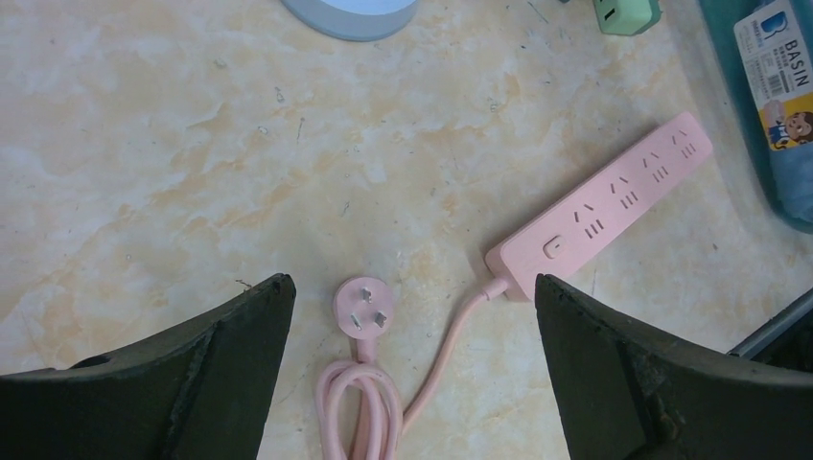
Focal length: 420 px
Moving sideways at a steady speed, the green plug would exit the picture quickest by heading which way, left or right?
right
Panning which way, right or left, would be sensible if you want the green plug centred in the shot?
right
